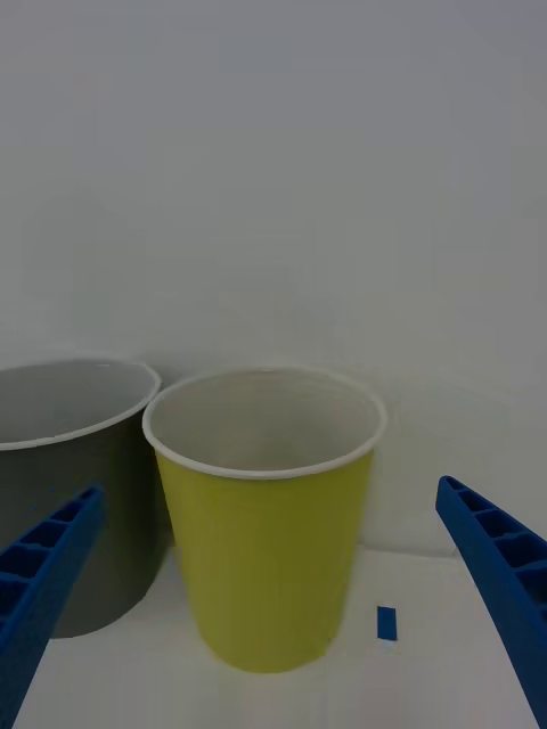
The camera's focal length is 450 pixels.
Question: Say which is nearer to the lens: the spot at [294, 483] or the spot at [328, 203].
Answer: The spot at [294, 483] is closest.

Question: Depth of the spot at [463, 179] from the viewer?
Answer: Roughly 39.4 cm from the viewpoint.

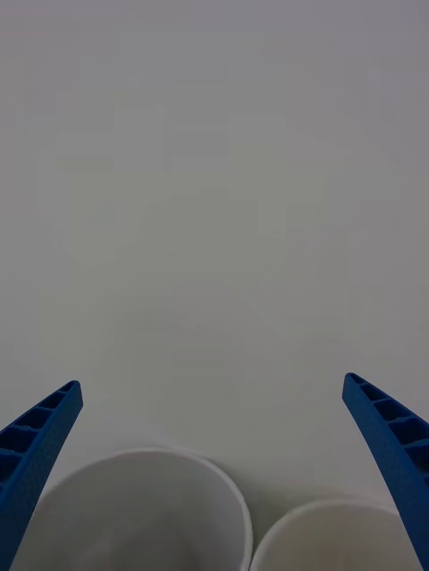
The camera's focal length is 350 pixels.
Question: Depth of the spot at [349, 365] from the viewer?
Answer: Roughly 31.1 cm from the viewpoint.

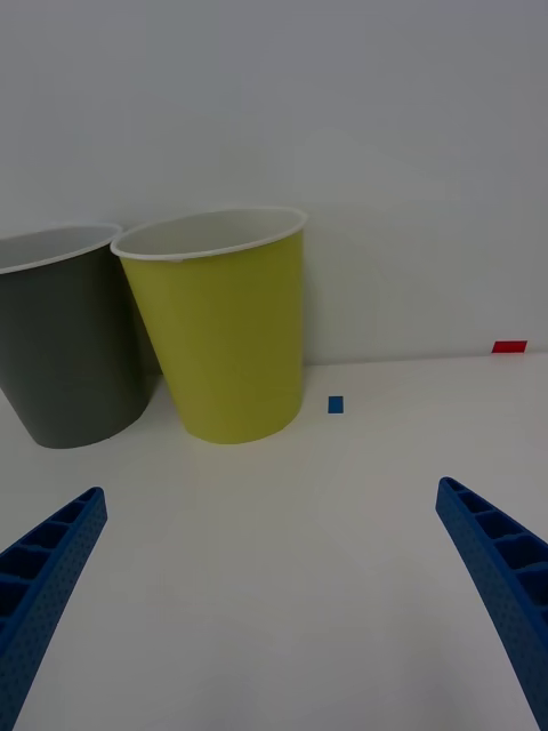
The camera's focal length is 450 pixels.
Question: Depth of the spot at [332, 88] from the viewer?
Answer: Roughly 48.7 cm from the viewpoint.

